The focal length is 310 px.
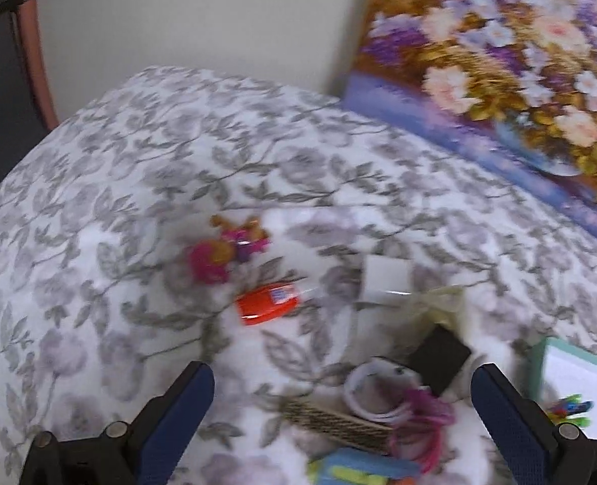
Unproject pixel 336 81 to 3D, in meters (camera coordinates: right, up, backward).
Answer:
(0.059, 0.289, -0.500)

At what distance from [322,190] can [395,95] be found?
21.0 cm

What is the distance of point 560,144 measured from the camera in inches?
12.44

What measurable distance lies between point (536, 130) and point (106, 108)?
731 millimetres

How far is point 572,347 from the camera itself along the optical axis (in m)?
0.210

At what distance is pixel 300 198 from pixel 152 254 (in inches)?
6.63

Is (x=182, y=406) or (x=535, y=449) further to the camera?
(x=182, y=406)

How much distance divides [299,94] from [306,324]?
398 mm

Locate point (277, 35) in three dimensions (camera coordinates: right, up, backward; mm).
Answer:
(-51, 380, -476)

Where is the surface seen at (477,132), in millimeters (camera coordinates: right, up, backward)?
(257, 171, -383)

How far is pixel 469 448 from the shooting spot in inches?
7.39

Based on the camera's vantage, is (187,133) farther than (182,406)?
Yes

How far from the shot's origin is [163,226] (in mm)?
302

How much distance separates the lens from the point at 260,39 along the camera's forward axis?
1.612ft

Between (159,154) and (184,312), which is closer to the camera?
(184,312)

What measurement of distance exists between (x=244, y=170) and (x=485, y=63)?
0.356 m

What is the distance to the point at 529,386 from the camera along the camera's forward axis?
0.687 ft

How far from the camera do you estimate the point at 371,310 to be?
0.868 feet

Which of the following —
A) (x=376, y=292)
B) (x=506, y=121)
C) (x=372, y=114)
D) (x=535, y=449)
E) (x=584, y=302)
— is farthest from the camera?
(x=372, y=114)

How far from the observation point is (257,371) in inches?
9.03

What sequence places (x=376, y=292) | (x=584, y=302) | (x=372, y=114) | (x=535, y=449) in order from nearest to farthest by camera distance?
(x=535, y=449), (x=376, y=292), (x=584, y=302), (x=372, y=114)

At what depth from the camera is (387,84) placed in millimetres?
409

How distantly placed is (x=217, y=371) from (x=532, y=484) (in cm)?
22.6
